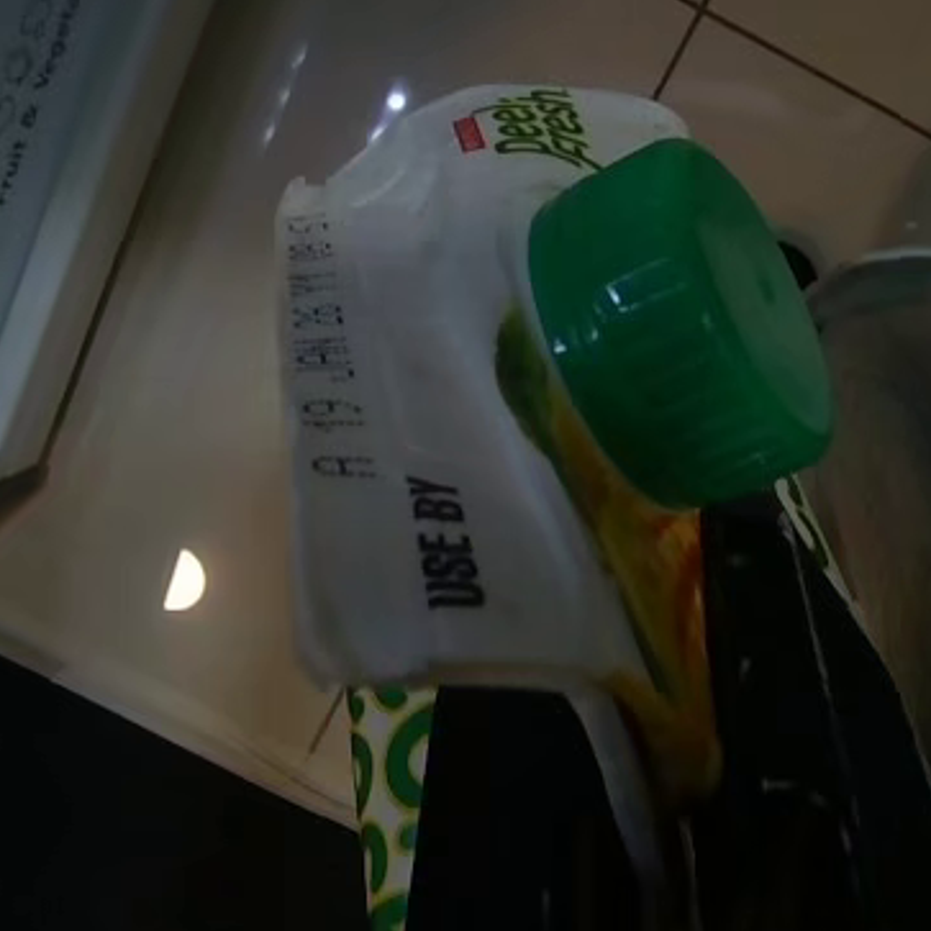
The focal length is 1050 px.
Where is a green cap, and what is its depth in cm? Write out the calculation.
Pixel: (670, 311)
Endpoints: (605, 170), (750, 490)
Apparent span = √((750 - 605)² + (490 - 170)²) = 351 px
Physical span ≈ 2.3 cm
Distance from the camera = focal length · physical span / apparent span = 1050 · 2.3 / 351 = 6.9 cm
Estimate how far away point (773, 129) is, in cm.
62.0
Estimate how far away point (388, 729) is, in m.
0.07
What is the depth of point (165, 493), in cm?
71.8
